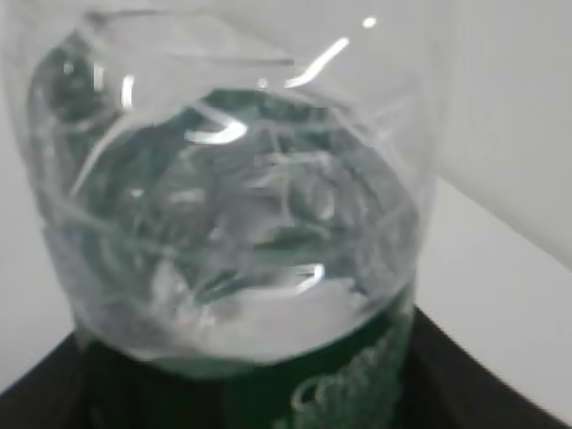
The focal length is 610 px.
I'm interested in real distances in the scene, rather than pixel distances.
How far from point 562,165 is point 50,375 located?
0.485 metres

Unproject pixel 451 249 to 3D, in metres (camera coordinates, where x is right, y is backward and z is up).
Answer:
(0.129, -0.489, -0.027)

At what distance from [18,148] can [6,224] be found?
0.205ft

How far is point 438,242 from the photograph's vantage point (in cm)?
49.0

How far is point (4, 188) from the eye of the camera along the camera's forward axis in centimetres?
32.3

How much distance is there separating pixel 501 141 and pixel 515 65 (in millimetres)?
66

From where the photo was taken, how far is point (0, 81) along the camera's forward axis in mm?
374

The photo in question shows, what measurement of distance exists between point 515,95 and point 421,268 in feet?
0.514

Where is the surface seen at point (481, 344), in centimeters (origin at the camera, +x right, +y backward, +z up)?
(13.1, -42.9, -8.7)

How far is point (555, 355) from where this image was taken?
461 mm

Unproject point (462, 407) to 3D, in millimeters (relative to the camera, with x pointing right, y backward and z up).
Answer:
(23, -82, -25)

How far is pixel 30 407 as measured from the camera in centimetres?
8.2

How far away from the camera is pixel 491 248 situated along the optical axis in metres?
0.519

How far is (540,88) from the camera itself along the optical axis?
473mm

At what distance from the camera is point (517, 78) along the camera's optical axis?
1.564 ft

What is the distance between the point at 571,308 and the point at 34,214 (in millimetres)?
417

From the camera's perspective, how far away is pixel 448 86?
50.0 cm

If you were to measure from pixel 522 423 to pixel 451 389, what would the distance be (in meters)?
0.010
